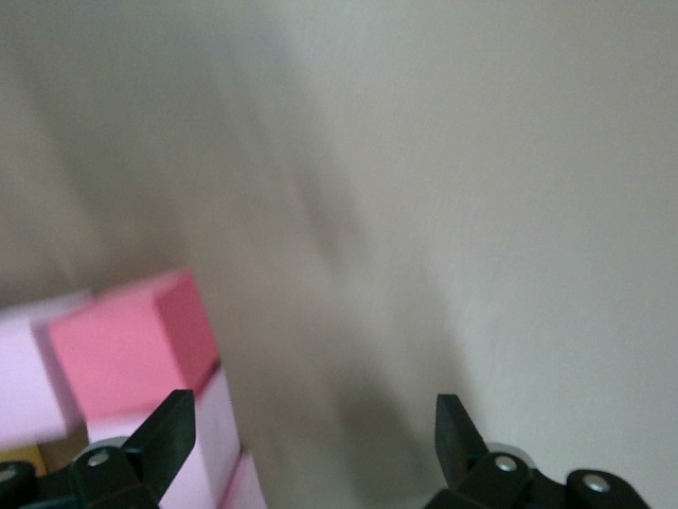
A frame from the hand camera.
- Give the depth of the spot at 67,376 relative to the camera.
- around 0.213 meters
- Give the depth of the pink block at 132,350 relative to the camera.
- around 0.211 meters
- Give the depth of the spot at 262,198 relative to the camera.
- around 0.257 meters
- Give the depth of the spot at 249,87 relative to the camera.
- around 0.245 meters
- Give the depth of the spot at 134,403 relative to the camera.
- around 0.217 meters
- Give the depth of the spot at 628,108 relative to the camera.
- around 0.247 meters
